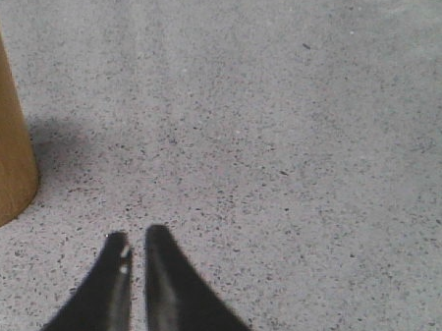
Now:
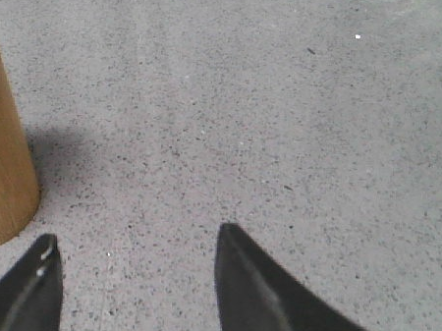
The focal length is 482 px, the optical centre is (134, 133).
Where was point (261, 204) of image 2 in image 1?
[257, 188]
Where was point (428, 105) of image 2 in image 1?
[421, 96]
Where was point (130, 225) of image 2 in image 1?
[127, 208]
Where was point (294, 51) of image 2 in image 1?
[289, 46]
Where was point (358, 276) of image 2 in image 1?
[352, 255]
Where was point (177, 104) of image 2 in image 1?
[174, 96]
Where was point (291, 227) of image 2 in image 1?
[286, 209]
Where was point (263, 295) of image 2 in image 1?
on the gripper
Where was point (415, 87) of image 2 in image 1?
[409, 80]
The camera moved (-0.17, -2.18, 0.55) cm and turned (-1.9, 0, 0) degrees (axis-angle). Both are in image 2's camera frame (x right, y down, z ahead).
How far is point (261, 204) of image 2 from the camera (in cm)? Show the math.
Match in image 1: (257, 188)
Lens distortion: small
With the camera's turn undone = (257, 188) rotated by (1.9, 0, 0) degrees = (257, 172)
Disparity in y = 172 - 204 = -32 px
Pixels from centre = 172 - 133 = 39 px
Depth = (focal length * move down - pixels from centre * move ahead) / disparity = (482 * (-2.18) - 39 * 0.55) / (-32) = (-1050.76 - 21.45) / (-32) = -1072.21 / (-32) = 33.5 cm
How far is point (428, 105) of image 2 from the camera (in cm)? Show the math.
Match in image 1: (421, 96)
Lens distortion: small
With the camera's turn undone = (421, 96) rotated by (1.9, 0, 0) degrees = (422, 80)
Disparity in y = 80 - 105 = -25 px
Pixels from centre = 80 - 133 = -53 px
Depth = (focal length * move down - pixels from centre * move ahead) / disparity = (482 * (-2.18) - (-53) * 0.55) / (-25) = (-1050.76 - (-29.15)) / (-25) = -1021.61 / (-25) = 40.9 cm
